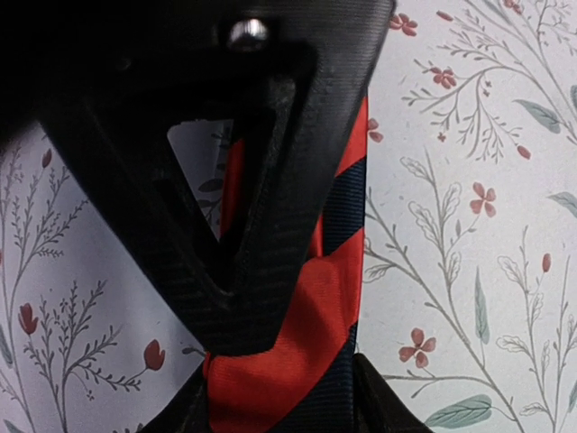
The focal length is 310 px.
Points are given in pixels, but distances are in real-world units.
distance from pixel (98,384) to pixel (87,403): 13 mm
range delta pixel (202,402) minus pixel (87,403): -29 mm
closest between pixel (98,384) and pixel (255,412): pixel (255,412)
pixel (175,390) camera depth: 97 mm
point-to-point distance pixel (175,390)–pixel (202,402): 39 mm
